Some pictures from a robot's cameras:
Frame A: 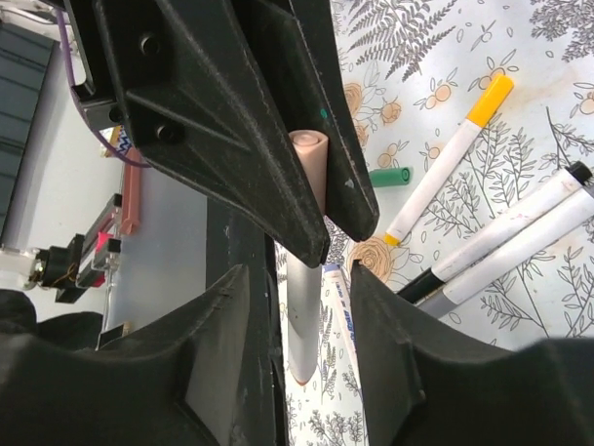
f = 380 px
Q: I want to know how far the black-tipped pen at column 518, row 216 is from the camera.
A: 7.6 inches
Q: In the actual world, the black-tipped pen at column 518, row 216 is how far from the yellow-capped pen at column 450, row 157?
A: 2.4 inches
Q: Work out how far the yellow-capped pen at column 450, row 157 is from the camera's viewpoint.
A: 9.3 inches
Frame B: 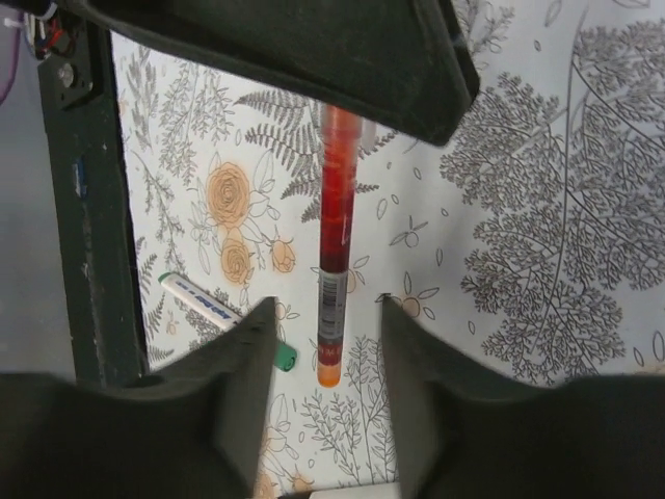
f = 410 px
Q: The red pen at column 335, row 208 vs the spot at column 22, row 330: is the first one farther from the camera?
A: no
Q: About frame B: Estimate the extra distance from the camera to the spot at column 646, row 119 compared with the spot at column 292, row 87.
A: 1.7 inches
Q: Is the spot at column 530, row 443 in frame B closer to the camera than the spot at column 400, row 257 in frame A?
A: yes
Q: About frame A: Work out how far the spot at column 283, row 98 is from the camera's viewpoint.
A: 4.7 inches
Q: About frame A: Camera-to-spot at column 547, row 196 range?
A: 7.2 inches
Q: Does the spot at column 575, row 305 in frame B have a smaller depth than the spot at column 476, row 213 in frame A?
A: yes
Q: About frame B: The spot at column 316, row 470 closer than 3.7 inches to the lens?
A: no
